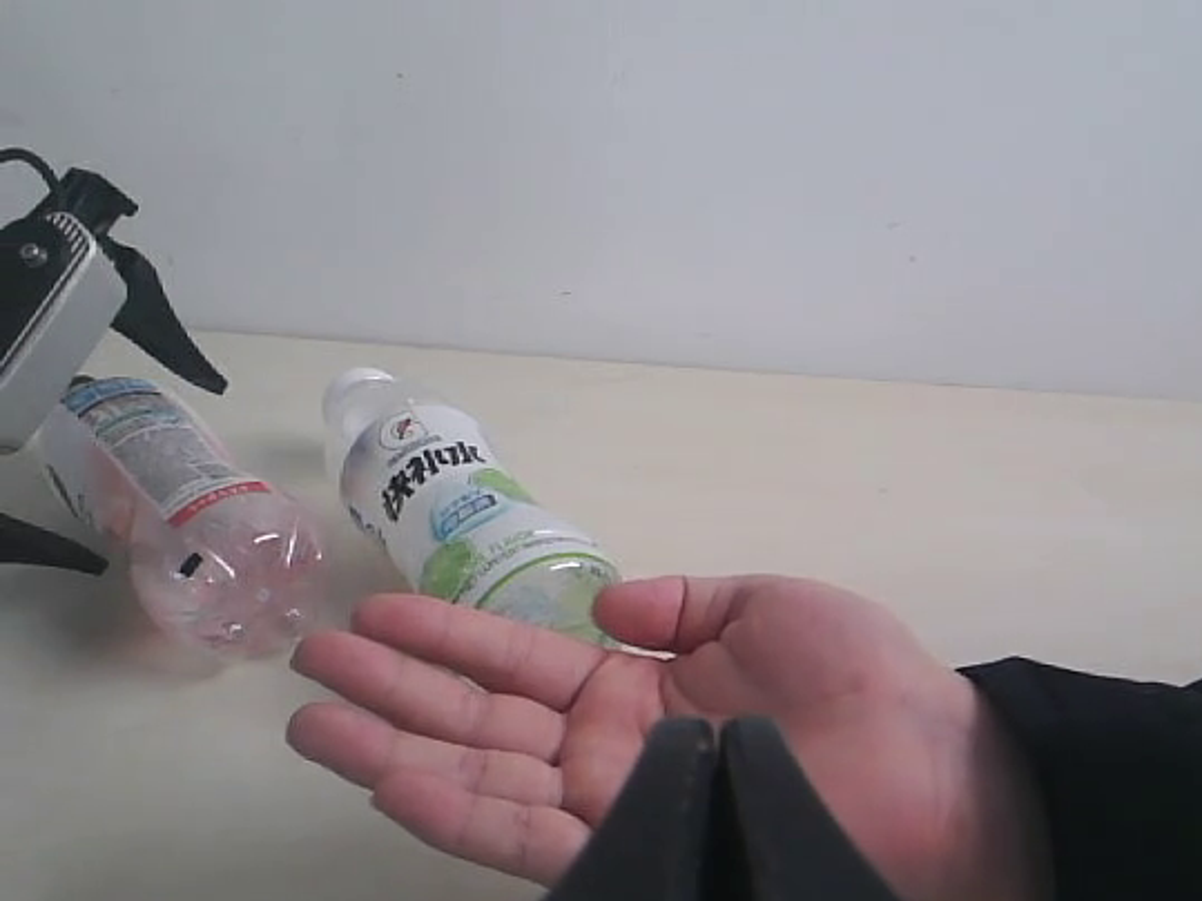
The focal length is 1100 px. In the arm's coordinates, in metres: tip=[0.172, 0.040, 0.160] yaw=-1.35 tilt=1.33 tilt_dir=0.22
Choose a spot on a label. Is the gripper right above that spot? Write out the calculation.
Label: at (146, 433)
Spot straight below the gripper: below the image
Error right in the image ≈ -0.208 m
Error up in the image ≈ 0.282 m
Image right, in the arm's axes = (cos(yaw), sin(yaw)) = (cos(-1.35), sin(-1.35)) = (0.219, -0.976)
Image up, in the arm's axes = (-sin(yaw), cos(yaw)) = (0.976, 0.219)
Move = error right × image right + error up × image up = -0.208 × (0.219, -0.976) + 0.282 × (0.976, 0.219) = (0.230, 0.265) m
Goal = tip + move = (0.172, 0.040) + (0.230, 0.265) = (0.402, 0.305) m
Length of the move = √(0.230² + 0.265²) = 0.351 m
Lined up (within 0.02 m)? 0.351 ≥ 0.02, so no
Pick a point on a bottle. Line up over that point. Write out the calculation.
Bottle: at (413, 467)
Spot straight below the gripper: below the image
Error right in the image ≈ -0.110 m
Error up in the image ≈ 0.289 m
Image right, in the arm's axes = (cos(yaw), sin(yaw)) = (cos(-1.35), sin(-1.35)) = (0.219, -0.976)
Image up, in the arm's axes = (-sin(yaw), cos(yaw)) = (0.976, 0.219)
Move = error right × image right + error up × image up = -0.110 × (0.219, -0.976) + 0.289 × (0.976, 0.219) = (0.258, 0.171) m
Goal = tip + move = (0.172, 0.040) + (0.258, 0.171) = (0.430, 0.211) m
Length of the move = √(0.258² + 0.171²) = 0.310 m
Lined up to begin with (within 0.02 m)? 0.310 ≥ 0.02, so no
